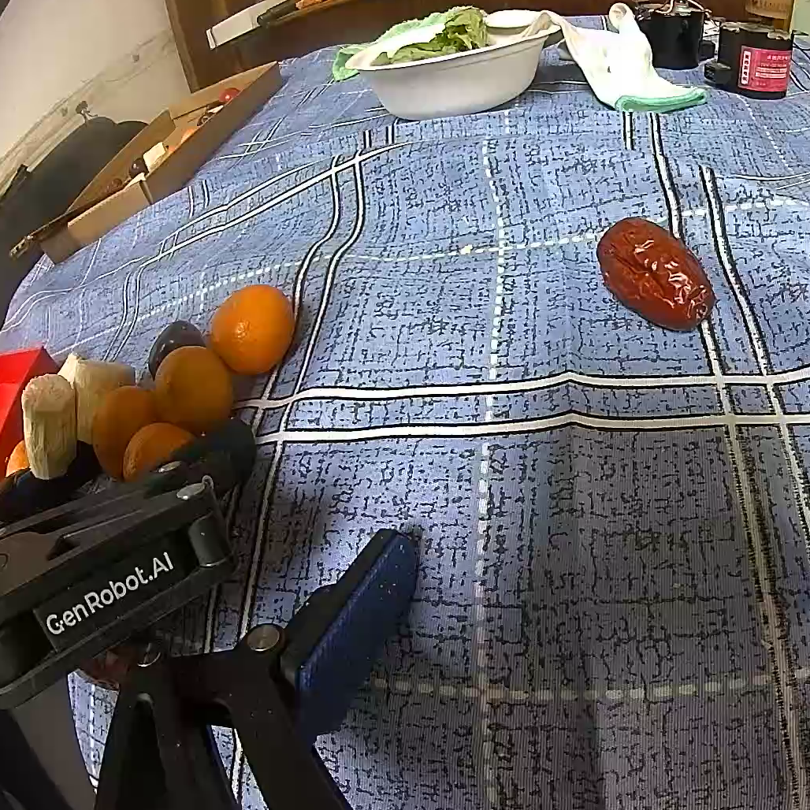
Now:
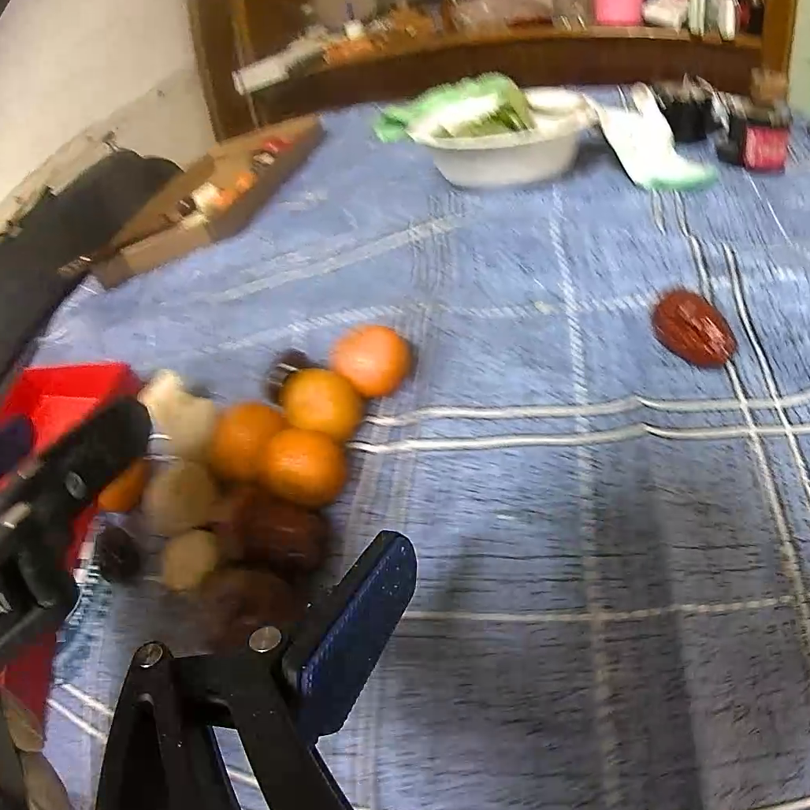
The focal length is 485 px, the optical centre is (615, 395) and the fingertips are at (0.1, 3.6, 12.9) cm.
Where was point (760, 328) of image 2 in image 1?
[746, 274]
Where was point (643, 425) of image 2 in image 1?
[570, 411]
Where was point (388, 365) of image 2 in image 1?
[265, 333]
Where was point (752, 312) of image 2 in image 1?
[735, 252]
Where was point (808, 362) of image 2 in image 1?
out of view
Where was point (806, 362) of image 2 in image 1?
[809, 323]
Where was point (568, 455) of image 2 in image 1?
[465, 452]
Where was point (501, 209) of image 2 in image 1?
[437, 137]
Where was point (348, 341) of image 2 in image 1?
[227, 304]
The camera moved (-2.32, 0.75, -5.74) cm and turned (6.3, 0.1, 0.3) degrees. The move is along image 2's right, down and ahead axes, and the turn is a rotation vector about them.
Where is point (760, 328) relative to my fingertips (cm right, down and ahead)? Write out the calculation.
In image 1: (746, 274)
Lens distortion: too large to triangulate
Depth ≈ 21.2 cm
Right of the camera ≈ 6.6 cm
Down from the camera ≈ -3.0 cm
Offset = (right, down, depth) - fingertips = (6.6, -3.0, 21.2) - (0.1, 3.6, 12.9) = (6.5, -6.6, 8.3) cm
Between the fingers? no
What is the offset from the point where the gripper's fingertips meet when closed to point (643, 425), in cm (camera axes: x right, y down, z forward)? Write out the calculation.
In image 1: (570, 411)
Lens distortion: small
Without the rotation = (570, 411) rotated by (-6.3, -0.1, -0.3) degrees = (569, 465)
Disparity in x = 569 - 643 = -74 px
Pixels from centre = 569 - 615 = -46 px
Depth = (focal length * move right - pixels from centre * move ahead) / disparity = (485 * (-2.32) - (-46) * (-5.74)) / (-74) = (-1125.2 - 264.04) / (-74) = -1389.24 / (-74) = 18.8 cm
Right of the camera = (x - centre x) * depth / focal length = (643 - 615) * 18.8 / 485 = 1.1 cm
Down from the camera = (y - centre y) * depth / focal length = (425 - 395) * 18.8 / 485 = 1.2 cm
Offset = (right, down, depth) - fingertips = (1.1, 1.2, 18.8) - (0.1, 3.6, 12.9) = (1.0, -2.4, 5.9) cm
Between the fingers? no
